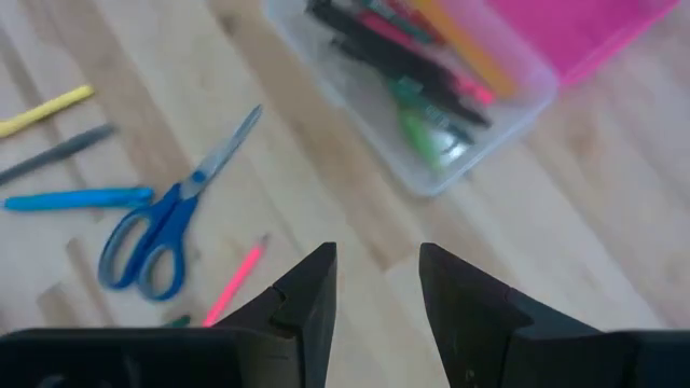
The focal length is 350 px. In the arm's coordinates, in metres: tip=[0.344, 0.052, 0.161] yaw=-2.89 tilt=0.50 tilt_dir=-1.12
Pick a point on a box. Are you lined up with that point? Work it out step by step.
Box: pixel (431, 120)
Going straight down, the gripper lands at: (382, 248)
Gap right in the image ≈ 0.040 m
Gap up in the image ≈ 0.103 m
Image right, in the arm's axes = (cos(yaw), sin(yaw)) = (cos(-2.89), sin(-2.89)) = (-0.969, -0.249)
Image up, in the arm's axes = (-sin(yaw), cos(yaw)) = (0.249, -0.969)
Move = gap right × image right + gap up × image up = 0.040 × (-0.969, -0.249) + 0.103 × (0.249, -0.969) = (-0.013, -0.110) m
Target = tip + move = (0.344, 0.052) + (-0.013, -0.110) = (0.331, -0.058) m
Distance to move = √((-0.013)² + (-0.110)²) = 0.111 m
Lined up (within 0.02 m)? 0.111 ≥ 0.02, so no
